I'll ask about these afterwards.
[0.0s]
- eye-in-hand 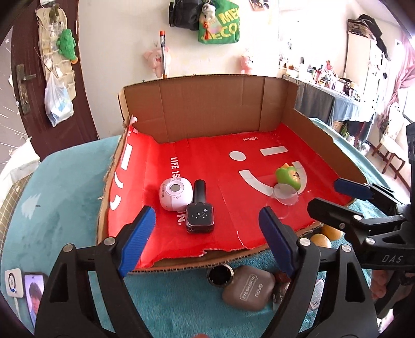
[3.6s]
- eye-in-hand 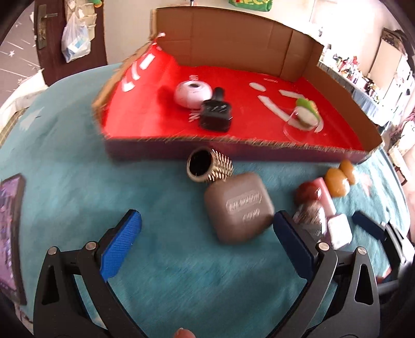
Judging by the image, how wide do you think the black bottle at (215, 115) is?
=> Around 3.3 centimeters, I'd say.
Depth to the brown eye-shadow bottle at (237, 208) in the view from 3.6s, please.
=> The camera is 10.3 centimeters from the brown eye-shadow bottle at (237, 208) in the view from 3.6s.
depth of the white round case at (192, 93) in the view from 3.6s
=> 17.6 centimeters, roughly.
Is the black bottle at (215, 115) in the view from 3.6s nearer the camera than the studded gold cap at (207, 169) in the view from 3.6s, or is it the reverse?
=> It's the studded gold cap.
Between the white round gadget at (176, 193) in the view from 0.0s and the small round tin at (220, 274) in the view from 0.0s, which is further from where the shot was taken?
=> The white round gadget is further away.
